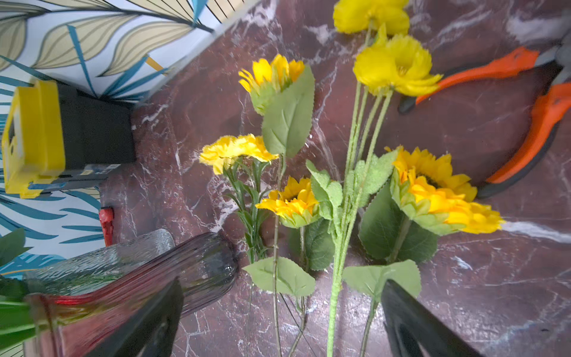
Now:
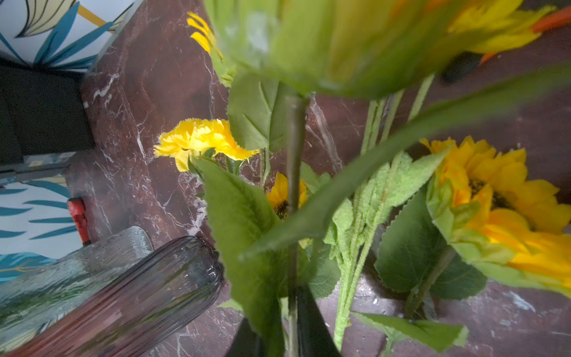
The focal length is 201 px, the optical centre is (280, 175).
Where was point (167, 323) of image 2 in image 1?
[194, 297]
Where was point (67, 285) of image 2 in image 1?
[106, 270]
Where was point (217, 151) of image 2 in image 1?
[249, 155]
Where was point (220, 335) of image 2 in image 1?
[231, 328]
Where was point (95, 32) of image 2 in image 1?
[152, 74]
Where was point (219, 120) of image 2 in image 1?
[251, 135]
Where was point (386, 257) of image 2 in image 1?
[366, 229]
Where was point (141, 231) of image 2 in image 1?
[166, 233]
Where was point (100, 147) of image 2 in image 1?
[140, 161]
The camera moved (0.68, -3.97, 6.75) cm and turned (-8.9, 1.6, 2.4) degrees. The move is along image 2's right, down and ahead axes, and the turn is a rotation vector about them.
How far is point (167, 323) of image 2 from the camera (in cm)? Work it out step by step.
In image 1: (194, 297)
Lens distortion: small, but non-square pixels can throw off triangulation
Estimated depth ≈ 23.1 cm
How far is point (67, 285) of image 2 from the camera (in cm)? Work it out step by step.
In image 1: (106, 270)
Lens distortion: small, but non-square pixels can throw off triangulation
Estimated depth ≈ 29.5 cm
